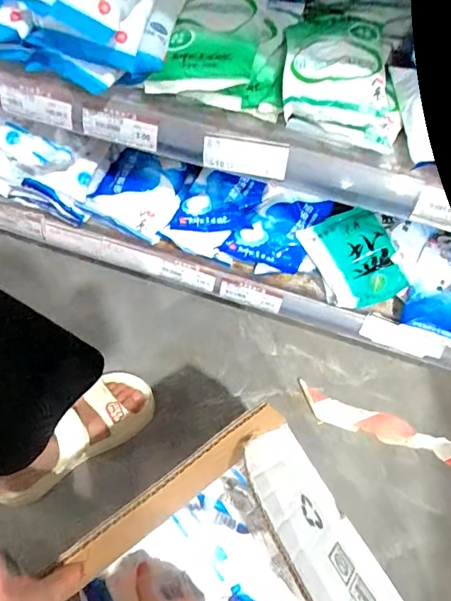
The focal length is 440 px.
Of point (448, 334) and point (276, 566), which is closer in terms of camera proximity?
point (276, 566)

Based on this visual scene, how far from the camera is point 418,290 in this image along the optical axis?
590 mm

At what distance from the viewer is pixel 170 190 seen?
0.647 metres

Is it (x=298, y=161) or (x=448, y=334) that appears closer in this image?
(x=298, y=161)

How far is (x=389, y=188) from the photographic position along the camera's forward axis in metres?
0.474

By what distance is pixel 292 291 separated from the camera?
2.048 ft

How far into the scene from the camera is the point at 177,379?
68.7 centimetres

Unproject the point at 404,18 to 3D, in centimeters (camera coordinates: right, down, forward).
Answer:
(22.6, -35.5, 55.3)

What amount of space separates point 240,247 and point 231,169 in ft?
0.463

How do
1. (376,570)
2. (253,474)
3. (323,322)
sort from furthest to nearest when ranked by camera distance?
(323,322) > (376,570) > (253,474)

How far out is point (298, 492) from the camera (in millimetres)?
438

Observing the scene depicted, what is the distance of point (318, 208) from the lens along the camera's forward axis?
2.004 ft

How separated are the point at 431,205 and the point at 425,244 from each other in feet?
0.449

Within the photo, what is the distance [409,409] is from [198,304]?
378 mm

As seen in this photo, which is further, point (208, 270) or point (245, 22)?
point (208, 270)

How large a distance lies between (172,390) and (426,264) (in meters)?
0.414

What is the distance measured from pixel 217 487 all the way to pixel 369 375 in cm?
32.1

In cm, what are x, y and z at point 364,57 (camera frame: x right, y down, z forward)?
(14.1, -24.7, 44.6)

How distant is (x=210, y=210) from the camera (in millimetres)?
621

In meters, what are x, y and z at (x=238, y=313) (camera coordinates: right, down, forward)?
(0.022, 0.022, 0.741)

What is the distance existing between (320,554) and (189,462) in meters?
0.153

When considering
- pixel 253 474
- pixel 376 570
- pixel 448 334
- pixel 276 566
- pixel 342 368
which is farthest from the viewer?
pixel 342 368

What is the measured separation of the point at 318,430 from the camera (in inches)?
26.49
